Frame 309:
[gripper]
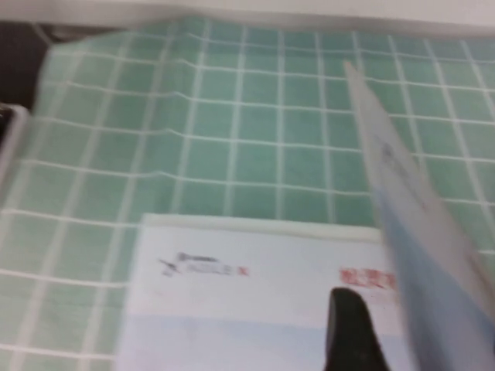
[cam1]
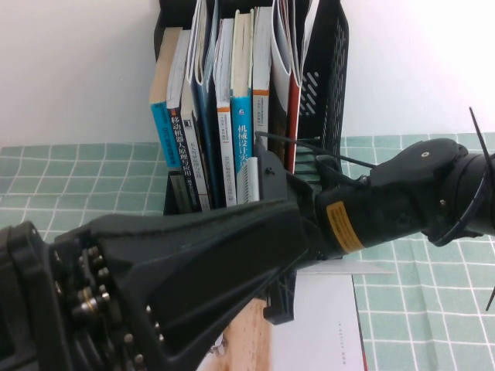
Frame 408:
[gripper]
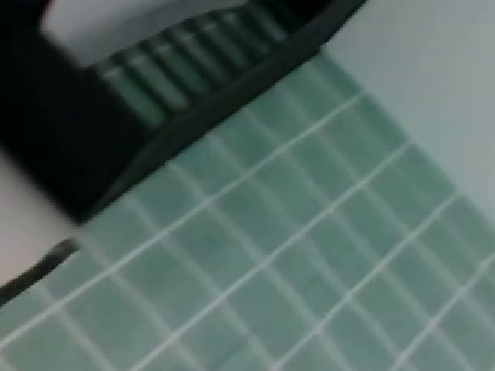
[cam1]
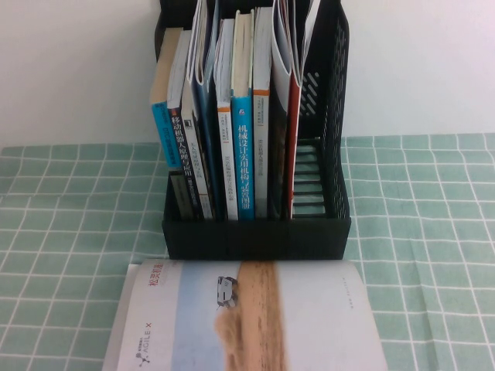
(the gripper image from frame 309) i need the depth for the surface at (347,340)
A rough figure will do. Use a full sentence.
The camera is separated from the surface at (347,340) by 0.09 metres.
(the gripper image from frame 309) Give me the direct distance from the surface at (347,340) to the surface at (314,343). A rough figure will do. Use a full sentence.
In the real scene, the surface at (347,340) and the surface at (314,343) are separated by 0.20 metres, point to point.
